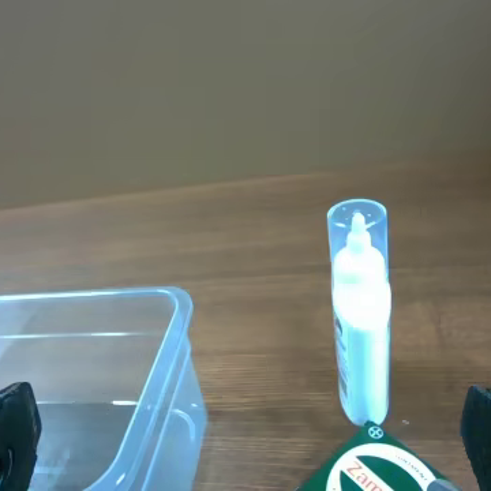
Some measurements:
In a straight line, is the container at (94, 345) within 140 millimetres of where the gripper's fingertips are?
Options: Yes | No
Answer: No
hey, quick one: which side does the bottle need to scoot toward to be centred horizontally in the picture?
Options: left | right
Answer: left
Hey, if I nudge the gripper 71 millimetres forward, are the fingertips going to end up short of the bottle?
Options: No | Yes
Answer: Yes
